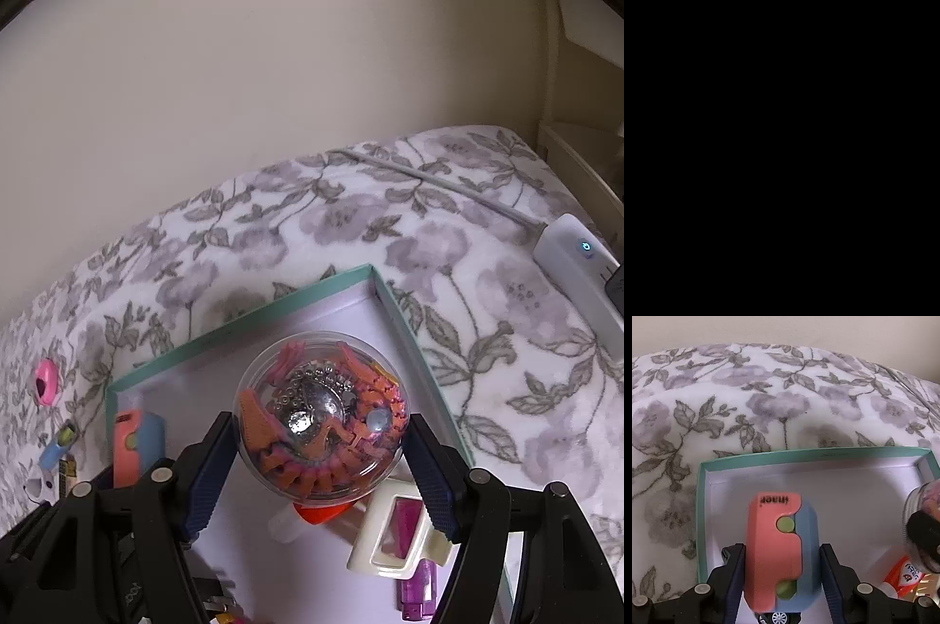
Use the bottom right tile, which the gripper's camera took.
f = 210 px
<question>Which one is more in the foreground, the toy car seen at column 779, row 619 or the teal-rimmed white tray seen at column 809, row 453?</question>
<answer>toy car</answer>
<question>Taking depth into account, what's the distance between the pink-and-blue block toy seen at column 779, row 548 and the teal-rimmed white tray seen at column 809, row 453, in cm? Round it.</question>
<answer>9</answer>
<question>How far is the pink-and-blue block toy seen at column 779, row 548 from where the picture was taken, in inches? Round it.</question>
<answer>4</answer>
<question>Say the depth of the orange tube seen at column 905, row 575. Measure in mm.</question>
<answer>140</answer>
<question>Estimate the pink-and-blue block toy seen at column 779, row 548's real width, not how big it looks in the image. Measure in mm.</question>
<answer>40</answer>
